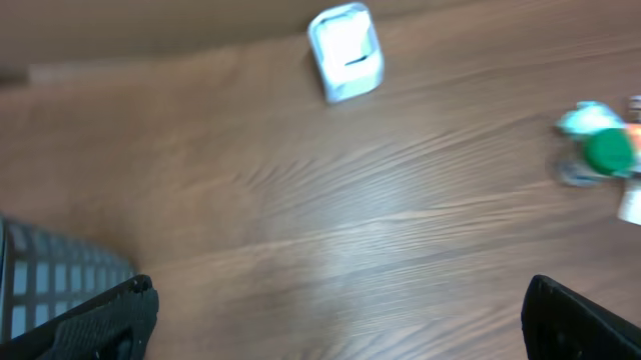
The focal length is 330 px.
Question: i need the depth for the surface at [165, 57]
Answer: around 60.3 cm

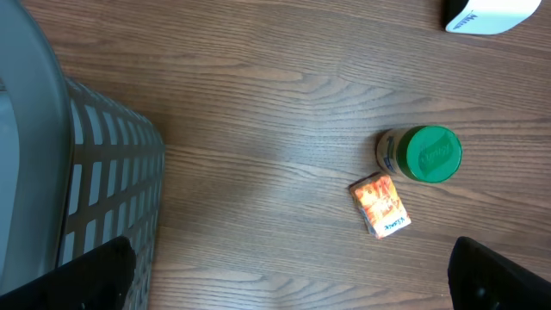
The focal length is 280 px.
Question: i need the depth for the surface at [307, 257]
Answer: around 39.5 cm

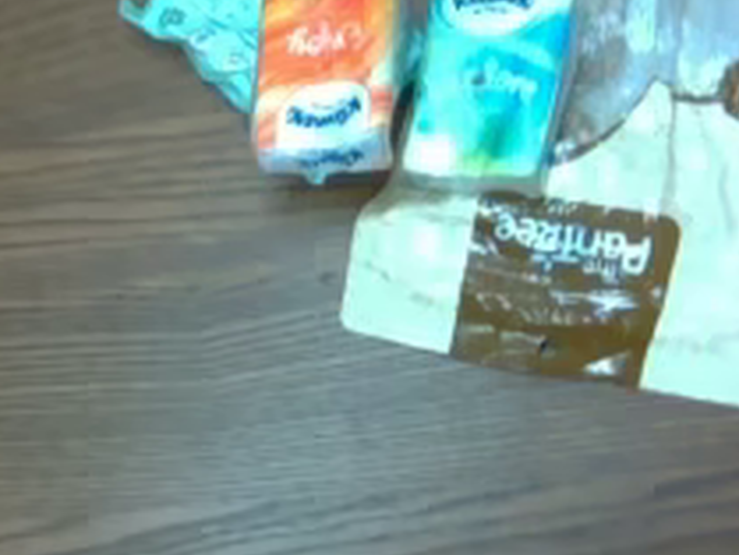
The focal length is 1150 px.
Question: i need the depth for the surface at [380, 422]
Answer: around 46.3 cm

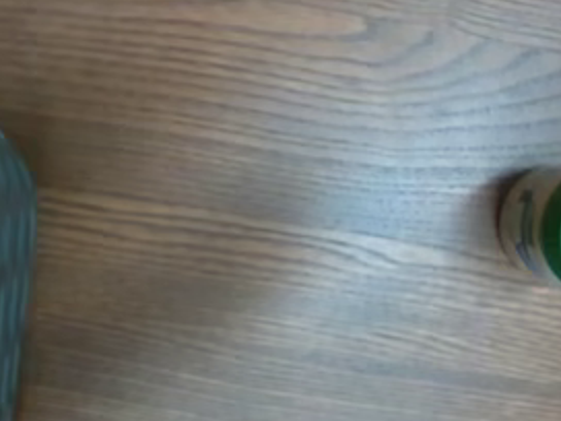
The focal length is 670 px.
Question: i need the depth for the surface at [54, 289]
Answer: around 38.3 cm

